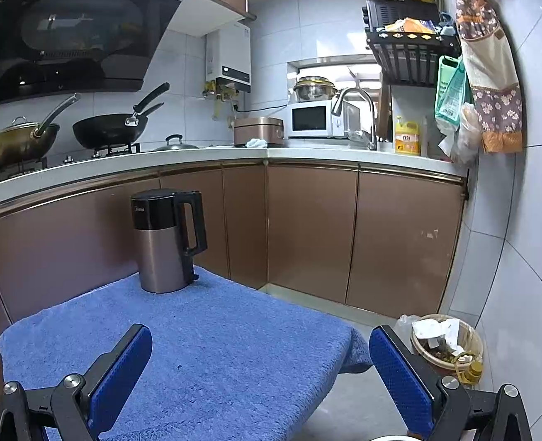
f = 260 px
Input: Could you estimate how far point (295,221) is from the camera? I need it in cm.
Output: Point (295,221) sits about 121.3cm away.
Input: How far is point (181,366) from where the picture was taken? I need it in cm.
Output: Depth: 34.5cm.
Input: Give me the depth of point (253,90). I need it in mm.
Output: Maybe 1768mm.
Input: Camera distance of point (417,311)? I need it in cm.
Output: Estimated at 95.7cm.
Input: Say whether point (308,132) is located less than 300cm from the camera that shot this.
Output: Yes.
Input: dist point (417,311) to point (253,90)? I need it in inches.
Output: The distance is about 70.1in.
